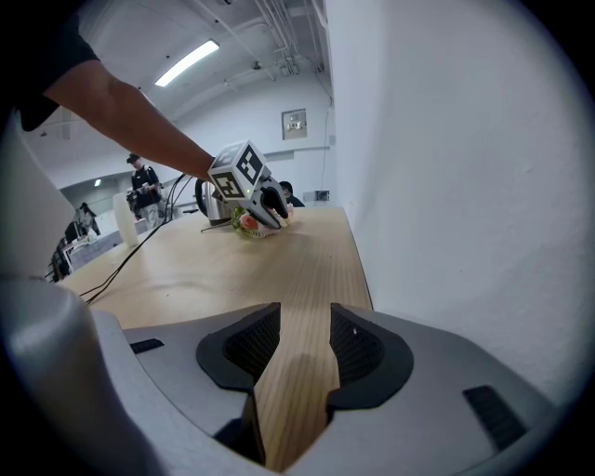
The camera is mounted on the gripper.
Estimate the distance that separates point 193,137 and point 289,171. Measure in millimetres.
2713 millimetres.
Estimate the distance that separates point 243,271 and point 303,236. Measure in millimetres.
196 millimetres.
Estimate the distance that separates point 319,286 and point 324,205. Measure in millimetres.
2630 millimetres.
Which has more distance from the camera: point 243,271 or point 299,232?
Point 299,232.
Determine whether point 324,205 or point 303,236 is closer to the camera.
Point 303,236.
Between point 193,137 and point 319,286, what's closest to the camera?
Point 319,286.
